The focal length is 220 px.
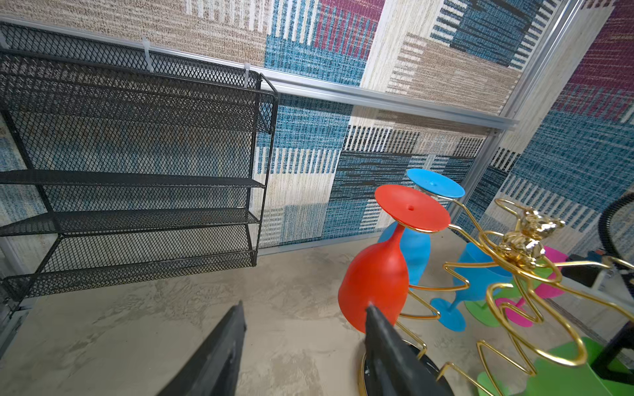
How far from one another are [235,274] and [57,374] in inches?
10.77

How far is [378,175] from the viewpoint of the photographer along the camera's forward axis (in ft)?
2.14

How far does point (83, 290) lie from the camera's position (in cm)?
40.7

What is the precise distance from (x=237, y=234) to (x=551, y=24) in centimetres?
96.9

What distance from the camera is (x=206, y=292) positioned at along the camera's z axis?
0.45 metres

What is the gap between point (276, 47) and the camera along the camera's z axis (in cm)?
39.0

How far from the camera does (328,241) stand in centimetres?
66.5

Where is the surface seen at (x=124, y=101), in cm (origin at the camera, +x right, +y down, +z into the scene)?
(-25.5, -12.0, 31.6)

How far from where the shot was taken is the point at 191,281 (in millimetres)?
461

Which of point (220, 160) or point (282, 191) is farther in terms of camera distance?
point (282, 191)

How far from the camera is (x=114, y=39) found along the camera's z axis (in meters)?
0.28

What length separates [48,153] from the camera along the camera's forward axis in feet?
1.13

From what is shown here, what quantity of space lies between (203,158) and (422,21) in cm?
52.2

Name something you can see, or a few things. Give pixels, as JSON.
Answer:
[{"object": "red wine glass", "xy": [376, 284]}]

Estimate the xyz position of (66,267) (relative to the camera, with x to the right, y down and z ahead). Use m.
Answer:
(-0.427, 0.128, 0.399)

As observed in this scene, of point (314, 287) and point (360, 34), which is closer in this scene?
point (360, 34)

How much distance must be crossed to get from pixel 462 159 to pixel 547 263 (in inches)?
25.67

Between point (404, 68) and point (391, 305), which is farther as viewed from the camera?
point (404, 68)
